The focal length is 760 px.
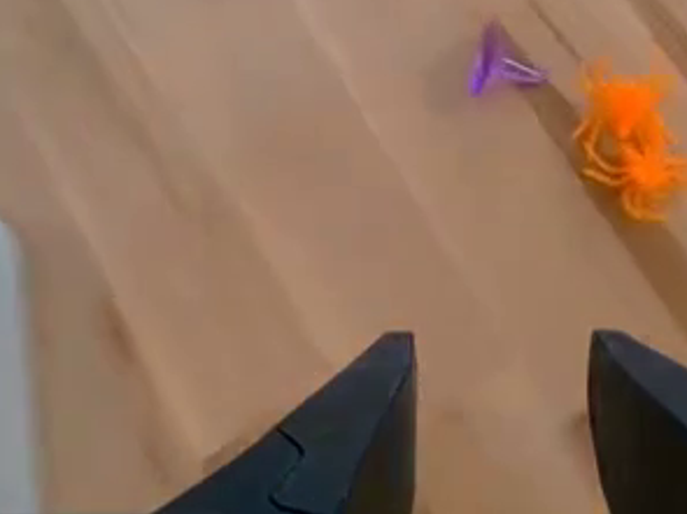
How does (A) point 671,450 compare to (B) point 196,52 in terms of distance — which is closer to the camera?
(A) point 671,450

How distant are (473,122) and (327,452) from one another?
167mm

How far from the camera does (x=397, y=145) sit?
224 millimetres

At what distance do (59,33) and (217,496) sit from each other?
0.722 ft

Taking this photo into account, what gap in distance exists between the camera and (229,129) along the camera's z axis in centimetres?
23.4

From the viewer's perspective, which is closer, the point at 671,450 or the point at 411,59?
the point at 671,450

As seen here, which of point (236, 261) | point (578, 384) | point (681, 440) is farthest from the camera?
point (236, 261)

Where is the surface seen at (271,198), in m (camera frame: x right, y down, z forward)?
(-0.020, -0.017, 0.228)

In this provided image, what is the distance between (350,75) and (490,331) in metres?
0.088

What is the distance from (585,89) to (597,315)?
2.65 inches

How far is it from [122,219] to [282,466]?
7.08 inches

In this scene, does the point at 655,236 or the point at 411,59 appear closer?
the point at 655,236

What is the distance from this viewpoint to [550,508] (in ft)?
0.662

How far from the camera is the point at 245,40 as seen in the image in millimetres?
238

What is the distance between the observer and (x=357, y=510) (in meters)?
0.065

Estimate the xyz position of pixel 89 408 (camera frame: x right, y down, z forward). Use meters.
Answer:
(-0.071, 0.043, 0.228)

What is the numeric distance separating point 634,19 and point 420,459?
14.4cm

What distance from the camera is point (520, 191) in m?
0.216

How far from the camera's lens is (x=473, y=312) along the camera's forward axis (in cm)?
21.3

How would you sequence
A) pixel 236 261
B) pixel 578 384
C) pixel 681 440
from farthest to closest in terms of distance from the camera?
pixel 236 261 → pixel 578 384 → pixel 681 440

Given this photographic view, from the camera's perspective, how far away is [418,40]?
22.8 centimetres

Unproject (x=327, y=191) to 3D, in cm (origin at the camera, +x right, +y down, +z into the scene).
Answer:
(-0.4, -1.9, 22.6)

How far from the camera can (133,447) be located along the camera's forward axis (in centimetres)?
22.4
